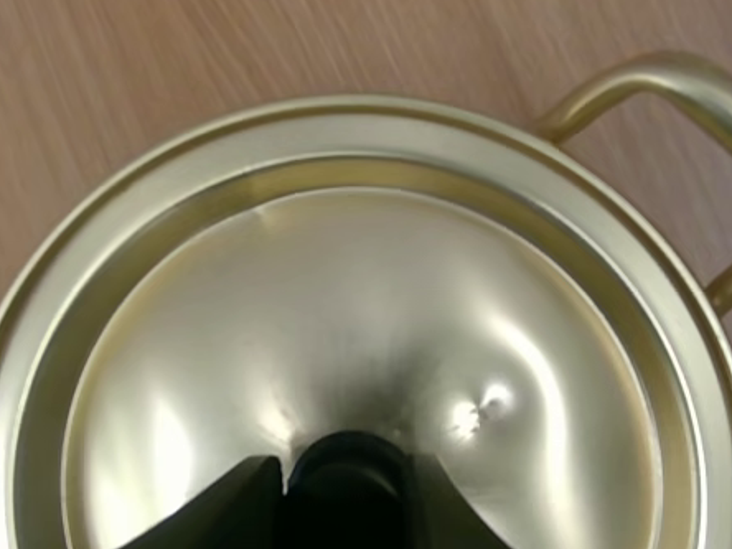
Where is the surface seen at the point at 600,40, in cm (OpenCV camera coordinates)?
(7.4, -7.4, 20.1)

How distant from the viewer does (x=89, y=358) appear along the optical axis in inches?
5.76

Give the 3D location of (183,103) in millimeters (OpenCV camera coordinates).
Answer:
(-58, -55, 213)

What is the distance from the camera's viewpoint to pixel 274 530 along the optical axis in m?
0.11

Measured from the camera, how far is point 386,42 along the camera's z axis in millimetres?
208

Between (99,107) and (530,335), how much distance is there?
15.9 cm

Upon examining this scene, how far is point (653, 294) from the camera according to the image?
0.13 meters

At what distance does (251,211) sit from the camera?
0.15m

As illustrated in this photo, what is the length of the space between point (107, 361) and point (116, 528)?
0.123 ft

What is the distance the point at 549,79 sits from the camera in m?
0.20

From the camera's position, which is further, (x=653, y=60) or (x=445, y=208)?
(x=653, y=60)

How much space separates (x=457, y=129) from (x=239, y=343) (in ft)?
0.22

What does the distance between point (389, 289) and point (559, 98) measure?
10.1 cm

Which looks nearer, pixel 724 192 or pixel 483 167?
pixel 483 167

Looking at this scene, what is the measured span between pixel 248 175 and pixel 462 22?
0.10 metres

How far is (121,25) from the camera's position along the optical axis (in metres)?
0.22

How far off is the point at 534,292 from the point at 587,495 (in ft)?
0.15

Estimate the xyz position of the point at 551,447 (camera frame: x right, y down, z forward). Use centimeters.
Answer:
(4.1, 3.8, 13.6)

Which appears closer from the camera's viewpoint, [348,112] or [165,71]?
[348,112]

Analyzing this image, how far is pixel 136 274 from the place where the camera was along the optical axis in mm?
145

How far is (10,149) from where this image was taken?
0.716ft
